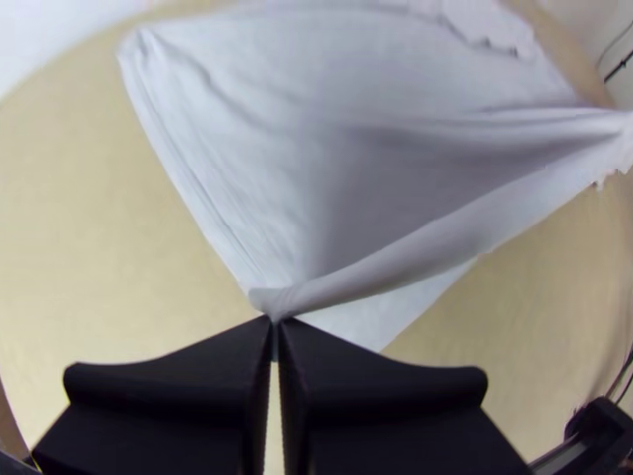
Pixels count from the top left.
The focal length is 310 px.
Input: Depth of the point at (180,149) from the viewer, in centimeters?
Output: 23.7 cm.
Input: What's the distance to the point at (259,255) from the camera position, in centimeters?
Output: 22.3 cm.
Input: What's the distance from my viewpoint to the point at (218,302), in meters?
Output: 0.213 m.
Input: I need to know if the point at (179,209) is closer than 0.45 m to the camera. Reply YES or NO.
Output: YES.
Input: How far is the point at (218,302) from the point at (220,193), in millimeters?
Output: 86 mm.
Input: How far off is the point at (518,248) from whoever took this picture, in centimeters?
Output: 25.3 cm.
